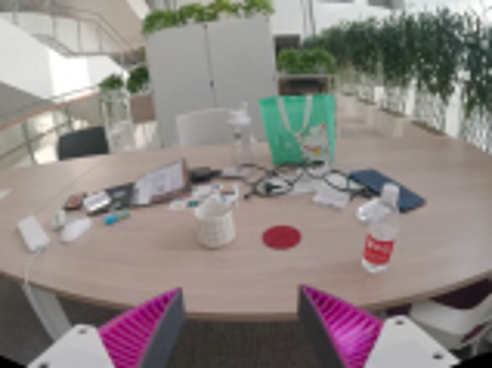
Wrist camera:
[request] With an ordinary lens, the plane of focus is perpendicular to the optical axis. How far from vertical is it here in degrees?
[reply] 25
